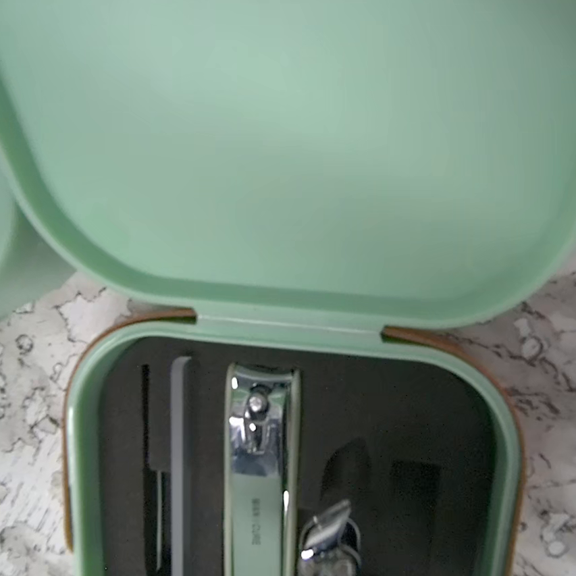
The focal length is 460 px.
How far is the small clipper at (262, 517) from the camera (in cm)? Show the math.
Physical span ~ 1.8 cm
Edge pixels: (224, 516), (294, 518)
Span in pixels = sqrt((294 - 224)**2 + (518 - 516)**2) = 70 px
Distance = focal length * physical span / span in pixels = 460 * 1.8 / 70 = 11.8 cm
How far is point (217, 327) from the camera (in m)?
0.096
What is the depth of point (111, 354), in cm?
11.0
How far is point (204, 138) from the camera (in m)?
0.068
